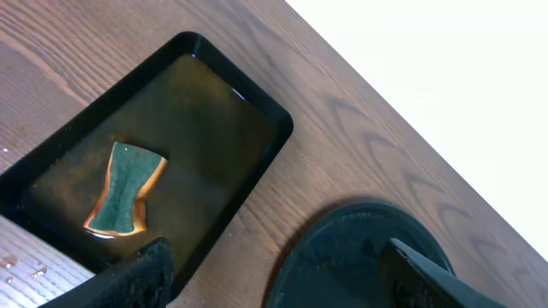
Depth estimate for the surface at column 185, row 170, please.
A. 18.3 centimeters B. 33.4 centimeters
B

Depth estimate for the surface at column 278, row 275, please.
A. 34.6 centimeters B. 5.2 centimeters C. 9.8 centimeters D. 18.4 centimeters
A

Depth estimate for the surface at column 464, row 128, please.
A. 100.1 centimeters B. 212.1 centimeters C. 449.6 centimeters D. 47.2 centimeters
D

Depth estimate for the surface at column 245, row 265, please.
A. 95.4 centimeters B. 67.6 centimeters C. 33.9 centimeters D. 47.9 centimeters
C

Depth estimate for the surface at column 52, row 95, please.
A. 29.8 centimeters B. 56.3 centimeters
A

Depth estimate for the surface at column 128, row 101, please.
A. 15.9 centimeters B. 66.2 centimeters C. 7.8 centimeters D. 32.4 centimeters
D

